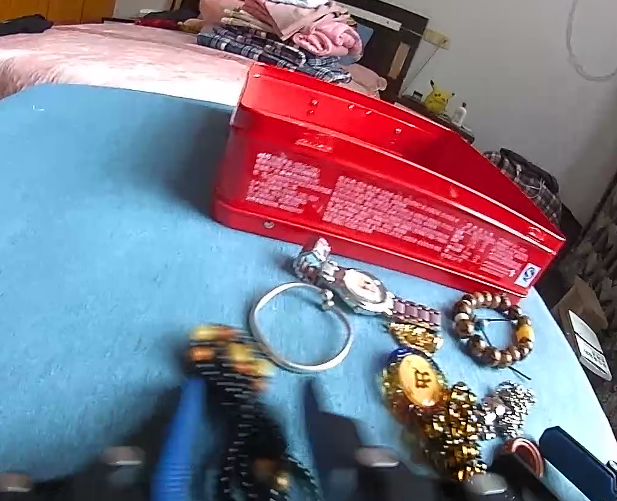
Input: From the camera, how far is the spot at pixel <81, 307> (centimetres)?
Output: Approx. 12.4 cm
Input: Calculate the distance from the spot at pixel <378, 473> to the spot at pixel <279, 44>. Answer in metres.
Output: Approx. 1.448 m
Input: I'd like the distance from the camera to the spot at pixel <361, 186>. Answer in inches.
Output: Approx. 7.6 in
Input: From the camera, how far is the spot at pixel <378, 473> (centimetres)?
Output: Approx. 6.9 cm
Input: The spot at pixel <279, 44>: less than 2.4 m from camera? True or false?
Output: True
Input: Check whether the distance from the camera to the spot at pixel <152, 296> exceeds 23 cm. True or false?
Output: False
